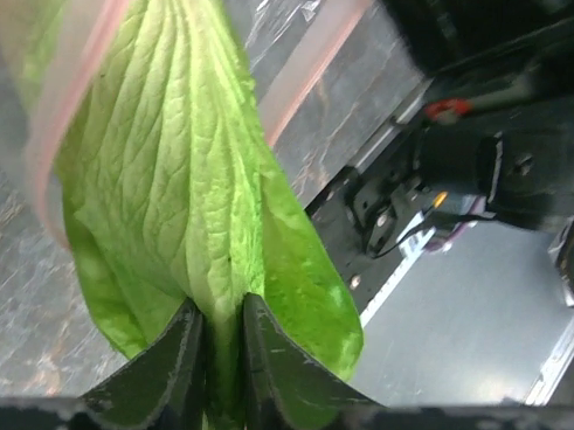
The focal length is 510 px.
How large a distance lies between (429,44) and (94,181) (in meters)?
0.134

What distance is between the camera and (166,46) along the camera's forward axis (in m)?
0.139

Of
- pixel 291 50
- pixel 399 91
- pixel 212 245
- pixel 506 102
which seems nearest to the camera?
pixel 212 245

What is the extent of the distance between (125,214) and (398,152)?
331 millimetres

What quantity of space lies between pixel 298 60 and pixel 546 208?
0.195 meters

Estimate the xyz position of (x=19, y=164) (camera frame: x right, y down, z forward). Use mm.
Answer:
(-134, -26, 240)

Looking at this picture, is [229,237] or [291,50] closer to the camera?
[229,237]

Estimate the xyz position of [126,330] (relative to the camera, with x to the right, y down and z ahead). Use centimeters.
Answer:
(-5.1, 3.7, 15.5)

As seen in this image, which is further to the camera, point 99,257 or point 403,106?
point 403,106

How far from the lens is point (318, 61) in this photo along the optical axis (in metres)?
0.369

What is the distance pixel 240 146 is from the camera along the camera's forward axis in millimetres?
139

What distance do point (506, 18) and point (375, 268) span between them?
300mm

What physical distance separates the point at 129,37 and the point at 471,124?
127 mm

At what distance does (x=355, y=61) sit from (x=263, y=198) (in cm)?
27.2

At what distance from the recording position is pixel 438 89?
200 mm

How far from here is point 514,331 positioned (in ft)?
2.212

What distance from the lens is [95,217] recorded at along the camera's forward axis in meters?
0.143

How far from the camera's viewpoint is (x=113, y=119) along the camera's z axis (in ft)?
0.448

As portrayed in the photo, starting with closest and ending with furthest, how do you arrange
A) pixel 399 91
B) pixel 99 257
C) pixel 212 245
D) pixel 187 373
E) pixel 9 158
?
pixel 187 373, pixel 212 245, pixel 99 257, pixel 9 158, pixel 399 91

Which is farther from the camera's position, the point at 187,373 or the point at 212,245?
the point at 212,245

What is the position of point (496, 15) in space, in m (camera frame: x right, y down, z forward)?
(0.065, -0.063, 0.171)

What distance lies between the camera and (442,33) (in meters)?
0.192

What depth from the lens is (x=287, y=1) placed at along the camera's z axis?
0.341 m
